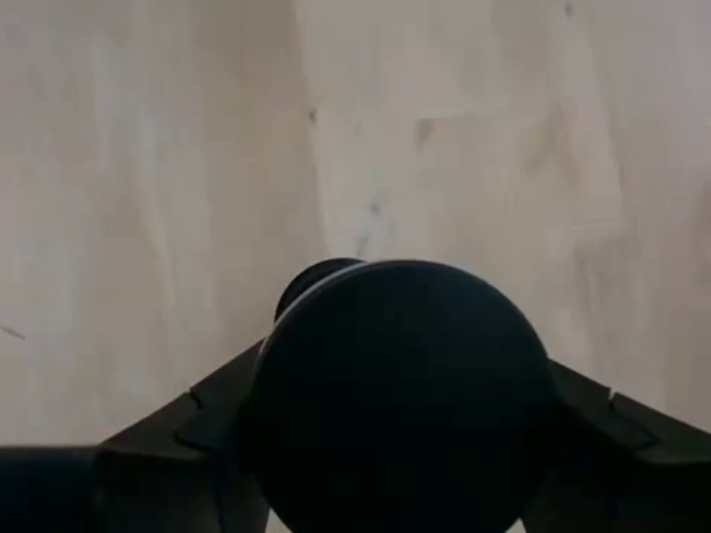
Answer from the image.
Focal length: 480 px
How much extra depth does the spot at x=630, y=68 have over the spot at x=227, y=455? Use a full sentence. The camera's distance to the spot at x=630, y=68 is greater than its distance to the spot at x=227, y=455 by 16.0 centimeters.
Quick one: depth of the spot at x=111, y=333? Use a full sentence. From the viewpoint of this photo, the spot at x=111, y=333 is 18.5 centimeters away.
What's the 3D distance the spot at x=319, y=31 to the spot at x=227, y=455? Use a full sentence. distance from the spot at x=319, y=31 to the spot at x=227, y=455 is roughly 19.6 centimeters
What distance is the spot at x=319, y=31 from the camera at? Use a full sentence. From where the picture was taken, the spot at x=319, y=31 is about 21.2 centimeters away.
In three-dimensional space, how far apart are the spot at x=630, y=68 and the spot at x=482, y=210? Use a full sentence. From the spot at x=630, y=68 to the spot at x=482, y=210 it is 9.8 centimeters.
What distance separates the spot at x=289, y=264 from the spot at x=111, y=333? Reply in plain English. Straight-line distance, the spot at x=289, y=264 to the spot at x=111, y=333: 7.5 centimeters.
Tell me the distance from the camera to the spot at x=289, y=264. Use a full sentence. The spot at x=289, y=264 has a depth from the camera of 19.6 centimeters.
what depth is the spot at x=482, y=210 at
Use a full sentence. Relative to the camera, the spot at x=482, y=210 sits at a depth of 20.7 centimeters.
